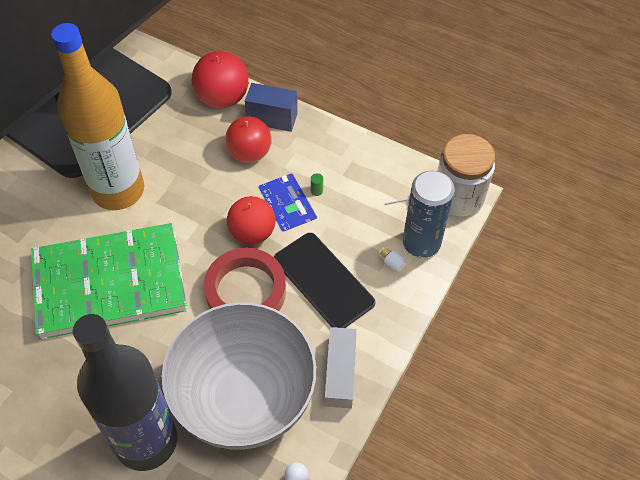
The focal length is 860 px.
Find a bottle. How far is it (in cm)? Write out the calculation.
Position in the image: (96, 126)
Edge pixels: (65, 126), (121, 105)
Apparent size = √((121 - 65)² + (126 - 105)²) = 60 px
True size ≈ 7.3 cm
Distance = focal length · true size / apparent size = 860 · 7.3 / 60 = 104.6 cm
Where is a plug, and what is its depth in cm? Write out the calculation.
Position in the image: (392, 259)
Edge pixels: (381, 249), (402, 268)
Apparent size = √((402 - 381)² + (268 - 249)²) = 28 px
True size ≈ 3.8 cm
Distance = focal length · true size / apparent size = 860 · 3.8 / 28 = 116.7 cm
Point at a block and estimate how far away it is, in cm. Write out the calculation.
Position in the image: (272, 106)
Edge pixels: (245, 101), (297, 112)
Apparent size = √((297 - 245)² + (112 - 101)²) = 53 px
True size ≈ 7.7 cm
Distance = focal length · true size / apparent size = 860 · 7.7 / 53 = 124.9 cm
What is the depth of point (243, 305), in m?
1.031
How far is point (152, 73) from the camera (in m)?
1.316
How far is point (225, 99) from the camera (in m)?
1.249
